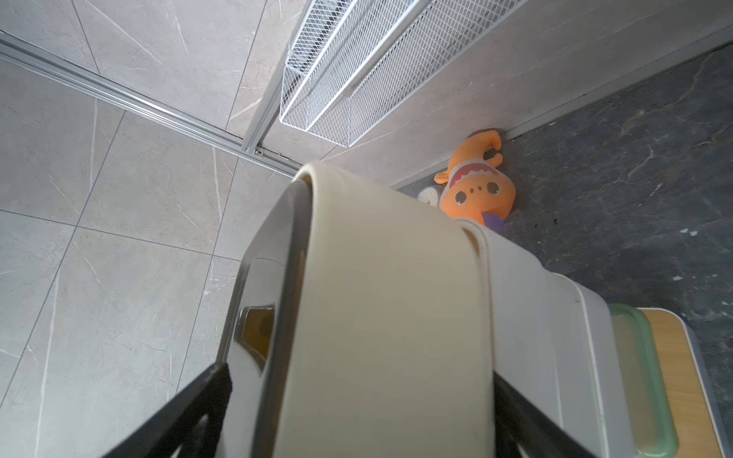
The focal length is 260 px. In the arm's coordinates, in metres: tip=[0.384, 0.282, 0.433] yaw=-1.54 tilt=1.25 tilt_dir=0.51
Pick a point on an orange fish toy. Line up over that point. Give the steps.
Orange fish toy: pixel (479, 193)
Going straight down, the gripper lands at: (641, 392)
Gap right in the image ≈ -0.070 m
Gap up in the image ≈ 0.271 m
Image right, in the arm's axes = (cos(yaw), sin(yaw)) = (cos(-1.54), sin(-1.54)) = (0.031, -1.000)
Image up, in the arm's axes = (-sin(yaw), cos(yaw)) = (1.000, 0.031)
Move = gap right * image right + gap up * image up = -0.070 * (0.031, -1.000) + 0.271 * (1.000, 0.031) = (0.269, 0.078) m
Goal = tip + move = (0.384, 0.282) + (0.269, 0.078) = (0.653, 0.360) m
Distance to move = sqrt(0.269^2 + 0.078^2) = 0.280 m
Lined up before moving (within 0.02 m)? 0.280 >= 0.02, so no
